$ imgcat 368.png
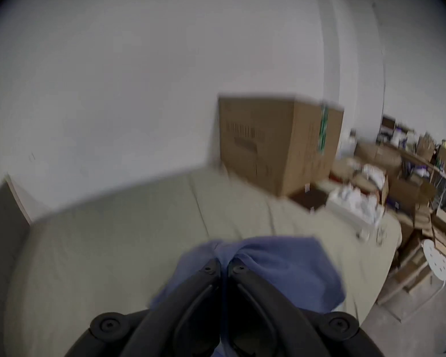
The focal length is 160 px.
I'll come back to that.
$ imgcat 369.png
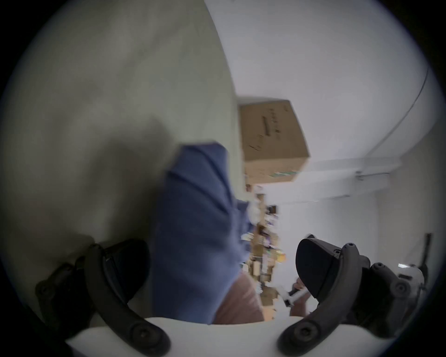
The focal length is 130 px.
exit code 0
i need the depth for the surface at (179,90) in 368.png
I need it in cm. About 87.0 centimetres.
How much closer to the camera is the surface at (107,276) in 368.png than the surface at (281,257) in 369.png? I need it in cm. 210.8 centimetres.
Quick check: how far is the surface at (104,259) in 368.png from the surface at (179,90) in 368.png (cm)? About 93.6 centimetres.
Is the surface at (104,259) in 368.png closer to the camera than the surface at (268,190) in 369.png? Yes.
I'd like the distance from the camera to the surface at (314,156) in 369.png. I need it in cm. About 184.7 centimetres.
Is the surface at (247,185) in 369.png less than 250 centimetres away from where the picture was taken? Yes.
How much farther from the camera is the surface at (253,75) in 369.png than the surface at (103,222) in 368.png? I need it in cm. 17.5 centimetres.
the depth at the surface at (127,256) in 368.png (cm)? About 45.8 centimetres.
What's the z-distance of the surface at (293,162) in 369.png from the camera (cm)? About 85.6 centimetres.
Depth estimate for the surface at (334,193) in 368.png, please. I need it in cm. About 69.2 centimetres.
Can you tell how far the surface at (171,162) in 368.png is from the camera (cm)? About 102.4 centimetres.
